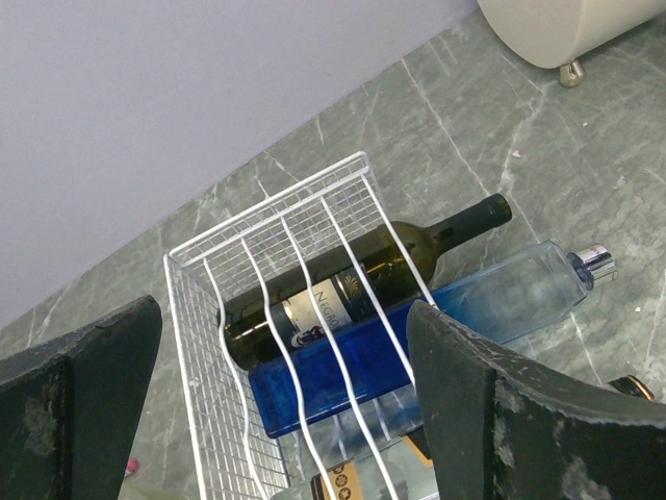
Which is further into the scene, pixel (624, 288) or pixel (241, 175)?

Pixel (241, 175)

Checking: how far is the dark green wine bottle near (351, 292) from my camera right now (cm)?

40.5 cm

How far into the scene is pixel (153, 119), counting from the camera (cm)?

56.1 cm

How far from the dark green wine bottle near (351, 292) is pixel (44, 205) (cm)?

44.0 cm

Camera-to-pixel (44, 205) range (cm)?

56.6 cm

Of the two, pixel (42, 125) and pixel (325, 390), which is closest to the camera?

Pixel (325, 390)

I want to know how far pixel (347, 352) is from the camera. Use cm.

37.1 cm

